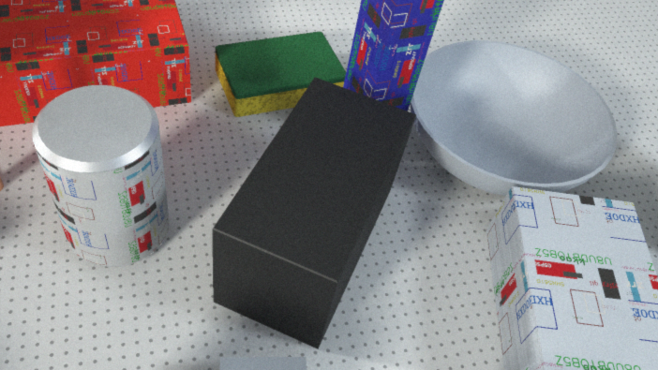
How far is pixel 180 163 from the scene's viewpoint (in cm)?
49.9

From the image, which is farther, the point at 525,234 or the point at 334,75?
the point at 334,75

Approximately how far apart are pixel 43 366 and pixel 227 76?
0.907 feet

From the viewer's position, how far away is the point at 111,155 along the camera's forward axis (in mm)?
352

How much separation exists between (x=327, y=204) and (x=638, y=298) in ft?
0.70

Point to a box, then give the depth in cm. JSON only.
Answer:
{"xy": [69, 46], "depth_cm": 47.6}

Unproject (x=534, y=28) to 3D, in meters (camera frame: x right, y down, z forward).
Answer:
(0.226, -0.172, 0.693)

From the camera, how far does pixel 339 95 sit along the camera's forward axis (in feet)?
1.46

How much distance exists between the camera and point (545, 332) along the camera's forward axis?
38.0cm

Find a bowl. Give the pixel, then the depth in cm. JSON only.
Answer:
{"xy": [511, 118], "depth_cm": 58.2}

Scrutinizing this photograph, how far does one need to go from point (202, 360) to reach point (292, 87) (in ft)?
0.82

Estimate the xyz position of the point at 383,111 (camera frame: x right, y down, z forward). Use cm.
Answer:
(3.9, -5.3, 44.1)

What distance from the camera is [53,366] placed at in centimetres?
37.8

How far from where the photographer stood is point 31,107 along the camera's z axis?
1.613 ft

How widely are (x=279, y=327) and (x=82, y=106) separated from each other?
0.19 metres

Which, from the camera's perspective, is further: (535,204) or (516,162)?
(516,162)

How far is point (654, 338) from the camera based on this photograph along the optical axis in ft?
1.27

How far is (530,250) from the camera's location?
41.9 centimetres
